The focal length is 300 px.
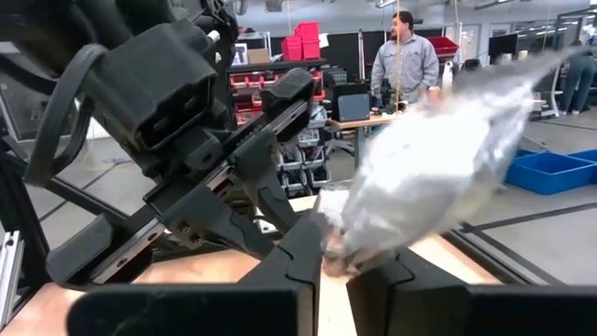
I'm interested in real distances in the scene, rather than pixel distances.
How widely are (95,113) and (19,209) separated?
1.673 ft

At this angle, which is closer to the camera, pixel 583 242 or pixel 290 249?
pixel 290 249

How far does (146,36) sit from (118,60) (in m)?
0.017

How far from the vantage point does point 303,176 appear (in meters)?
2.325

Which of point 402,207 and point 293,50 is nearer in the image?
point 402,207

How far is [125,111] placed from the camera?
0.131 m

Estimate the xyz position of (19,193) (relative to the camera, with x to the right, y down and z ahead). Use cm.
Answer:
(-45.9, 4.0, 48.9)

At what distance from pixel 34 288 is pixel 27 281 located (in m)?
0.017

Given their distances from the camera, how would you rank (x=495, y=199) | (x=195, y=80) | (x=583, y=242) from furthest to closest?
(x=495, y=199) > (x=583, y=242) > (x=195, y=80)

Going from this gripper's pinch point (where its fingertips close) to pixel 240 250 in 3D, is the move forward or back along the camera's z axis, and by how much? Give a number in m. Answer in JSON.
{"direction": "forward", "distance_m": 0.065}

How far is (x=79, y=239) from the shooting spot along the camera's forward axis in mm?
151

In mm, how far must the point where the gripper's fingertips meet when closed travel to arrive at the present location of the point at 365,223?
41

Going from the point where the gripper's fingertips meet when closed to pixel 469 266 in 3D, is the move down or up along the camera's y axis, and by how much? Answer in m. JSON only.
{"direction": "down", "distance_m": 0.137}

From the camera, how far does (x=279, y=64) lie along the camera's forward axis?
206.1 cm

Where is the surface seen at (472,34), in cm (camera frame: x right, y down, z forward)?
(256.9, -201.4, 445.8)

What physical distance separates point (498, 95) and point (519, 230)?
248.0cm

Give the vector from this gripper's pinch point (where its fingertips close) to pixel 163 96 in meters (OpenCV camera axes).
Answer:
(-0.072, -0.051, 0.026)

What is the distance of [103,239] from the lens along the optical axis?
0.500 ft

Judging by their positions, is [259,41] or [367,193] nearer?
[367,193]

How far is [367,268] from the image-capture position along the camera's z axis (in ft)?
0.238

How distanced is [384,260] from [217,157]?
0.444ft

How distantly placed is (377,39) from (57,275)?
4.820m

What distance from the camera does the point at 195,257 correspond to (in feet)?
1.884

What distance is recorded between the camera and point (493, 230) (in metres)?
2.068

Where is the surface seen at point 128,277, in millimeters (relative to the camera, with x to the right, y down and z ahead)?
(-107, 67, 186)

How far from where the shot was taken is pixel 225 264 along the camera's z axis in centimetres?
54.4

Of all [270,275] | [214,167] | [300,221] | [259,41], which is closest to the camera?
[270,275]
